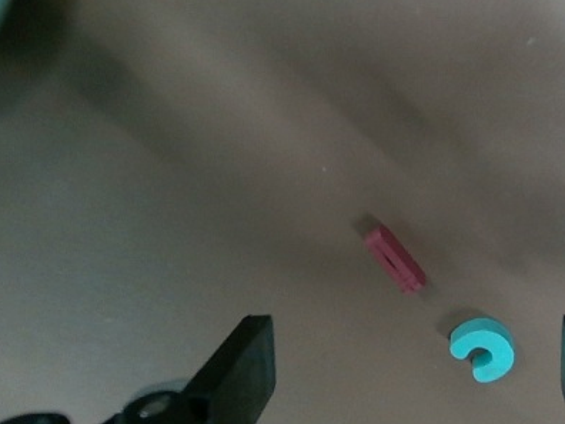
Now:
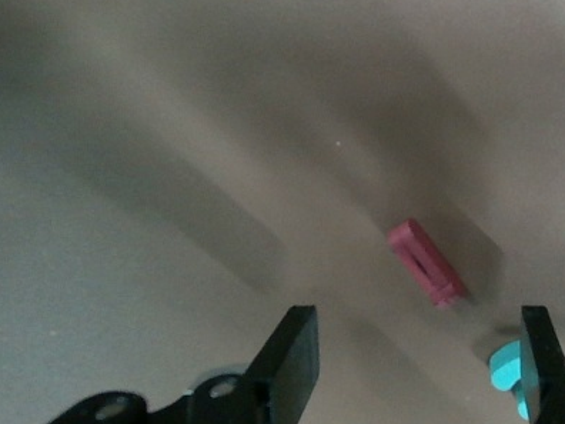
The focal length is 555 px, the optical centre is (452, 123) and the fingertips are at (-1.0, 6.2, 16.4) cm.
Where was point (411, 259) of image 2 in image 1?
[383, 256]
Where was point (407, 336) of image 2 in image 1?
[378, 318]
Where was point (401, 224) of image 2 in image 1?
[374, 229]
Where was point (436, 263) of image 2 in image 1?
[402, 260]
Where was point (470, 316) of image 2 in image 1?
[434, 299]
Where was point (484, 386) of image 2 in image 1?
[445, 356]
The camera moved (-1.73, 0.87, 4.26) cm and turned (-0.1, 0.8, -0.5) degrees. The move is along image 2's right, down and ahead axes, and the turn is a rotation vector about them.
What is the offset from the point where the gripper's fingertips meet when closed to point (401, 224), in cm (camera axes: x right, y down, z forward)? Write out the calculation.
Same point in image 1: (374, 229)
Lens distortion: small
Corrected for the turn = (374, 229) rotated by (0.1, -0.8, 0.5) degrees = (365, 227)
Parallax in x = 365 − 401 = -36 px
Pixels from centre = 365 − 452 = -87 px
Depth = (focal length × move right − pixels from centre × move ahead) / parallax = (555 × (-1.73) − (-87) × 4.26) / (-36) = (-960.15 − (-370.62)) / (-36) = -589.53 / (-36) = 16.4 cm
Right of the camera = (x − centre x) × depth / focal length = (401 − 452) × 16.4 / 555 = -1.5 cm
Down from the camera = (y − centre y) × depth / focal length = (224 − 123) × 16.4 / 555 = 3.0 cm
Offset = (right, down, depth) − fingertips = (-1.5, 3.0, 16.4) − (-1.0, 6.2, 16.4) = (-0.5, -3.2, 0.0) cm
Between the fingers? no
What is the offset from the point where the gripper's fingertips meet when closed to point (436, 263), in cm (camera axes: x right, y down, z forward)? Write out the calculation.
Same point in image 1: (402, 260)
Lens distortion: small
Corrected for the turn = (402, 260) rotated by (0.1, -0.8, 0.5) degrees = (393, 259)
Parallax in x = 393 − 436 = -43 px
Pixels from centre = 393 − 452 = -59 px
Depth = (focal length × move right − pixels from centre × move ahead) / parallax = (555 × (-1.73) − (-59) × 4.26) / (-43) = (-960.15 − (-251.34)) / (-43) = -708.81 / (-43) = 16.5 cm
Right of the camera = (x − centre x) × depth / focal length = (436 − 452) × 16.5 / 555 = -0.5 cm
Down from the camera = (y − centre y) × depth / focal length = (263 − 123) × 16.5 / 555 = 4.2 cm
Offset = (right, down, depth) − fingertips = (-0.5, 4.2, 16.5) − (-1.0, 6.2, 16.4) = (0.5, -2.0, 0.1) cm
Between the fingers? no
